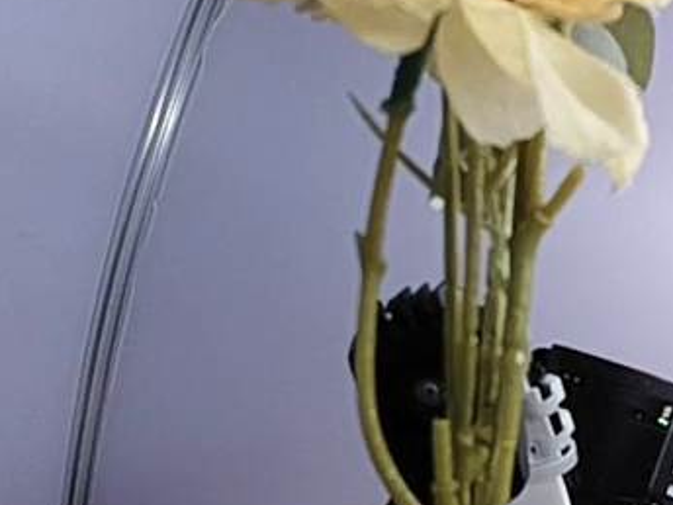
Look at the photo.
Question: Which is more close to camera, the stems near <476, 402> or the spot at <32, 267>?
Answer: the stems near <476, 402>

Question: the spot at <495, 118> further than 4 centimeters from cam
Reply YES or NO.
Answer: YES

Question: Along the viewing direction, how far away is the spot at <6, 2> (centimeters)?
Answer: approximately 56.7 centimeters

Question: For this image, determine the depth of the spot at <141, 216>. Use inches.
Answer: approximately 33.8 inches

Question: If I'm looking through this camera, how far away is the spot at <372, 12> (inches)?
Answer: approximately 2.5 inches

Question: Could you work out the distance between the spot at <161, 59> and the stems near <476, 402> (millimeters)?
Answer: approximately 855 millimeters

